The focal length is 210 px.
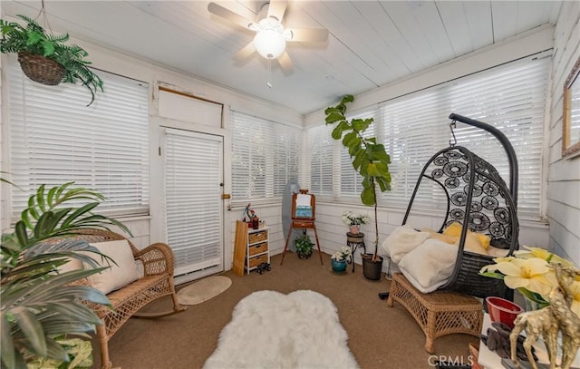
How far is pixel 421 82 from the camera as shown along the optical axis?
8.52 feet

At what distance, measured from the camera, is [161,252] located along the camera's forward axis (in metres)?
2.05

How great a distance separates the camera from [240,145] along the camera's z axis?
10.7ft

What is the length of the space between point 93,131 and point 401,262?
10.7 feet

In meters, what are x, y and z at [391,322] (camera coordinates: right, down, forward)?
(0.92, 1.25, 1.90)

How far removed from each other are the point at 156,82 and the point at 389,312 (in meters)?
3.54

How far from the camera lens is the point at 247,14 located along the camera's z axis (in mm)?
1704

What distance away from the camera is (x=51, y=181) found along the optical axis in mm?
1922

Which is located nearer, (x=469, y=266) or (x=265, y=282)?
(x=469, y=266)

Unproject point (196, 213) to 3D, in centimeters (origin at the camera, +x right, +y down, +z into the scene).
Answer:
(-125, 39, 281)

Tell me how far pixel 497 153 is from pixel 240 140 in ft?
10.2

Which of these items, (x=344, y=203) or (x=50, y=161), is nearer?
(x=50, y=161)

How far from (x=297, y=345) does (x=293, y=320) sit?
0.29 meters

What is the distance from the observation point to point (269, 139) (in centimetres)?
362

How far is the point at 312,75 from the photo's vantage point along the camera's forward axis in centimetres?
265

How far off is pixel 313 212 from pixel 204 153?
183 centimetres

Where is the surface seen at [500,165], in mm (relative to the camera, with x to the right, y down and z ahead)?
(2110, -191, 2102)

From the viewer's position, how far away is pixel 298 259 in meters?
3.43

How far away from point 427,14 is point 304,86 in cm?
154

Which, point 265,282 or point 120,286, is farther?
point 265,282

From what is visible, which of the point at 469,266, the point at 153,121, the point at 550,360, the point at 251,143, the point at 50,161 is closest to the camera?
the point at 550,360

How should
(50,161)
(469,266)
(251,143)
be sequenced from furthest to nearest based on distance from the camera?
1. (251,143)
2. (50,161)
3. (469,266)

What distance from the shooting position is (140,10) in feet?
5.50
